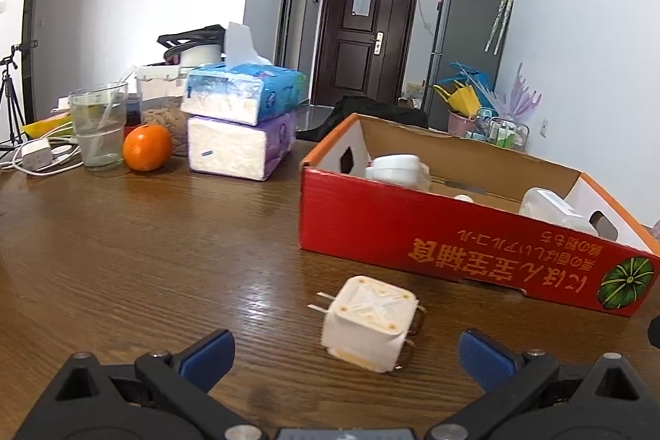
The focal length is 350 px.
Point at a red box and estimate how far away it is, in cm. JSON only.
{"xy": [449, 242], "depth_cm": 25.1}
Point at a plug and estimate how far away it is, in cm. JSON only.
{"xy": [371, 324], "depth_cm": 17.5}
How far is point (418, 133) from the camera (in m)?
0.430
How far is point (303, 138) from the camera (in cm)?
152.2
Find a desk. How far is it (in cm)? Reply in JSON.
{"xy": [114, 270], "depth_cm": 22.4}
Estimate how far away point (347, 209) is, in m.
0.252
